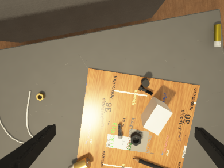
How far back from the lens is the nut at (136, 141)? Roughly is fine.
0.39 m or so.
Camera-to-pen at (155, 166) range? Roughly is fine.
It's roughly 0.40 m from the lens.
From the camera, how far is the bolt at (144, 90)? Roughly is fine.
I'd estimate 0.35 m.
